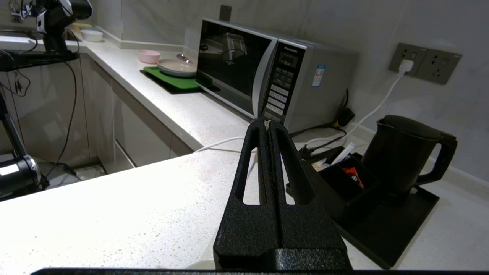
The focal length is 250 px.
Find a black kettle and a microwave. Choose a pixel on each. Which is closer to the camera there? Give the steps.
Black kettle: at (405, 140), depth: about 53.2 cm
Microwave: at (279, 75), depth: about 70.8 cm
Comparison: 53.2 < 70.8
Answer: black kettle
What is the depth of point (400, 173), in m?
0.56
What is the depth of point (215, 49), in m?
0.88
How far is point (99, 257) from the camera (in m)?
0.34
